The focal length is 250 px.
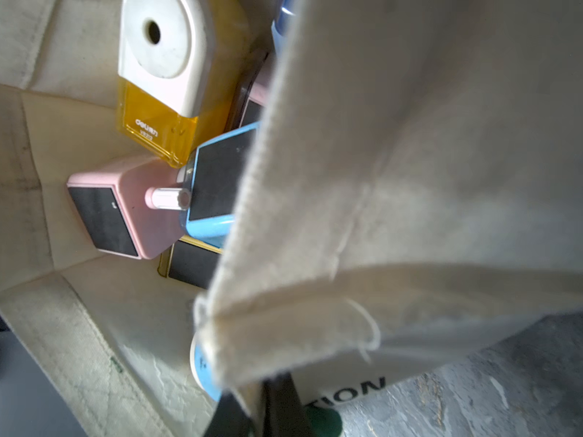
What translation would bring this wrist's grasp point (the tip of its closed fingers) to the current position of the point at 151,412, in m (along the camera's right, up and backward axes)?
(-0.074, -0.061, -0.046)

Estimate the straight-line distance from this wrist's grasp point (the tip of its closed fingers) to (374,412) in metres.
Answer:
0.143

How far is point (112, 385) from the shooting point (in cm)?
13.6

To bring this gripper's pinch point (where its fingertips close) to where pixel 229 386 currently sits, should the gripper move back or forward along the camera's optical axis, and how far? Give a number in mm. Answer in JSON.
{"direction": "back", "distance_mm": 33}

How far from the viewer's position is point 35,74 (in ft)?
0.393

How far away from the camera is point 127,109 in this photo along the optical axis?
126mm

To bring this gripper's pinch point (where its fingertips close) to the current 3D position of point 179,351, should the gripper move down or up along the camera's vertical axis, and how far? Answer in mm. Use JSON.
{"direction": "down", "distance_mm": 38}

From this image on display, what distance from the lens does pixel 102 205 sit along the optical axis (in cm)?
13.0

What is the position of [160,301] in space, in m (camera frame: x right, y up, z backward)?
(-0.100, -0.059, -0.177)

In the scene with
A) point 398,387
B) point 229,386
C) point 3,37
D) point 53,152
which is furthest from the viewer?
point 398,387

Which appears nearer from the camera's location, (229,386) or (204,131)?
(229,386)

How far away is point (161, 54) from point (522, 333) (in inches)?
10.05

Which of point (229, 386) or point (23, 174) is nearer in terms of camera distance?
point (229, 386)

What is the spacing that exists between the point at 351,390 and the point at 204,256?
0.136m

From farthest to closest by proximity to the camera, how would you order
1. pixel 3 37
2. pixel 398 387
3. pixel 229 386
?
pixel 398 387, pixel 3 37, pixel 229 386

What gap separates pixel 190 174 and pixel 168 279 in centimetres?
10.4

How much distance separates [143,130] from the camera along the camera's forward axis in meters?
0.130

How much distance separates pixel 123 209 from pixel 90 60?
89 mm

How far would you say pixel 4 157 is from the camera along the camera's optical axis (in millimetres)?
114

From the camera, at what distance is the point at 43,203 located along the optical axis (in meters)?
0.130

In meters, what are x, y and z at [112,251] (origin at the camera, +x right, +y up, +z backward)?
(-0.117, -0.020, -0.145)

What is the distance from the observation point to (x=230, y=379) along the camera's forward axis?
62mm

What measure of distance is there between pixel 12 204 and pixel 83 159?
4.5 cm

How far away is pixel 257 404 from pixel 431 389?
0.167 meters

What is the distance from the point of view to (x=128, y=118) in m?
0.128

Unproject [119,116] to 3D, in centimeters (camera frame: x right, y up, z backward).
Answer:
(-9.9, 5.5, -12.8)

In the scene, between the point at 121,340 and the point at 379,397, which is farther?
the point at 379,397
